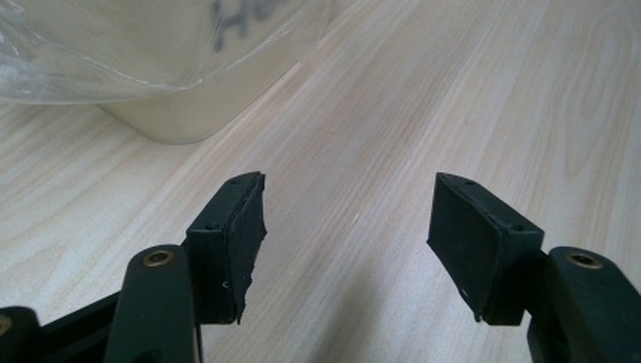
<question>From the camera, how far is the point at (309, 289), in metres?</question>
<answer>About 0.129 m from the camera.</answer>
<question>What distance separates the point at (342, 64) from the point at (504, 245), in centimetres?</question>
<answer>About 16.0 cm apart.</answer>
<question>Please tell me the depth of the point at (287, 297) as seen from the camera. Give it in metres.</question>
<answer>About 0.127 m from the camera.</answer>
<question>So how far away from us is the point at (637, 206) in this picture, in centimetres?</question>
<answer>It's roughly 16.3 cm from the lens.</answer>
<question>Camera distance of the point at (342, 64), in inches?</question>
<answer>Close to 7.8 in.</answer>
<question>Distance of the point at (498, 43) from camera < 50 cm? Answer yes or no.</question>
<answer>Yes.</answer>
